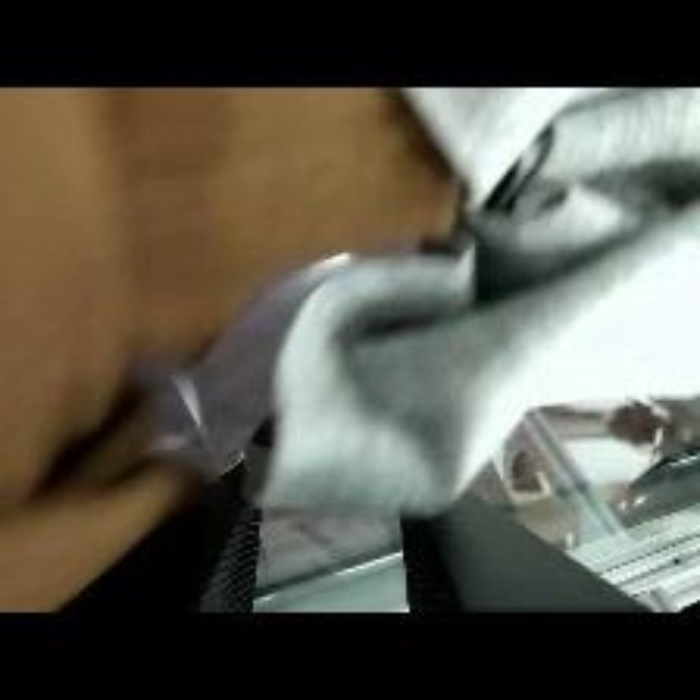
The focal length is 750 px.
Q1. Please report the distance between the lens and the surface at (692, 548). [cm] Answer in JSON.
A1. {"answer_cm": 52.7}

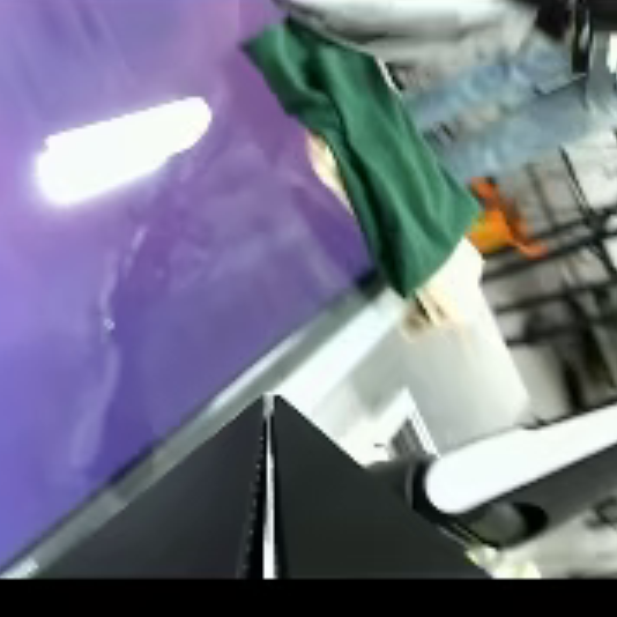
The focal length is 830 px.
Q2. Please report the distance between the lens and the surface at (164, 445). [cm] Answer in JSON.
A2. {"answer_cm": 61.7}

